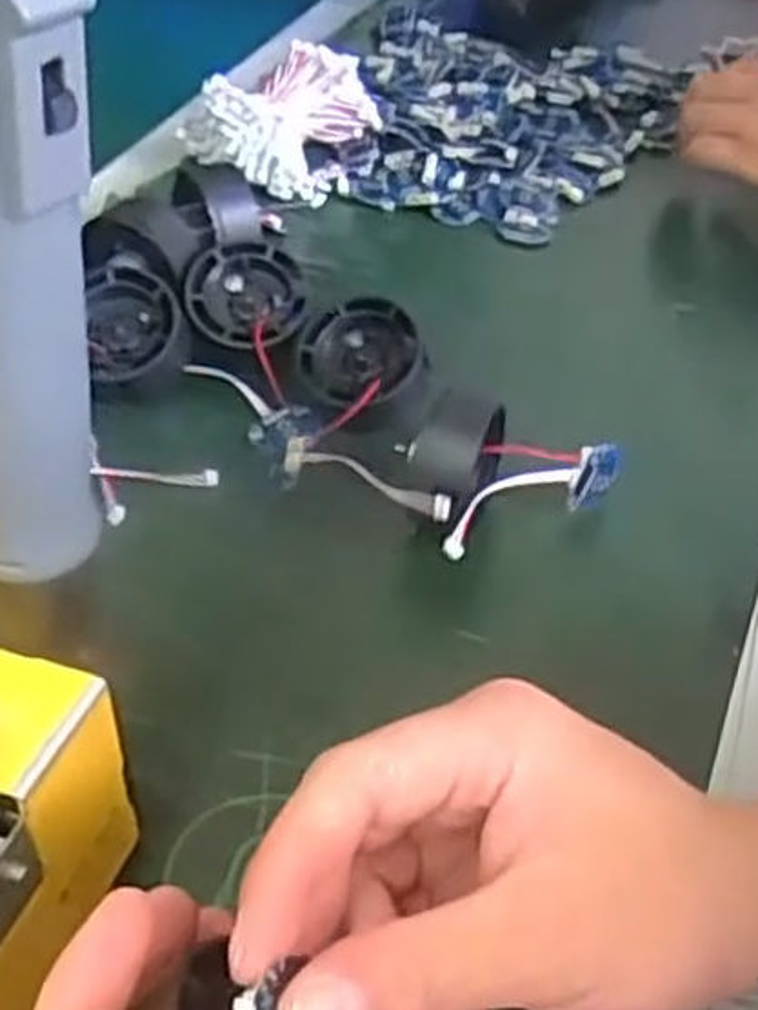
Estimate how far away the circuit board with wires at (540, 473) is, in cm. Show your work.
Edges: (441, 539), (620, 459)
True size ≈ 7.3 cm
Size in the image = sqrt((620 - 441)^2 + (539 - 459)^2) = 196 px
Focal length ≈ 1170 px
Distance = focal length * true size / size in the image = 1170 * 7.3 / 196 = 43.6 cm
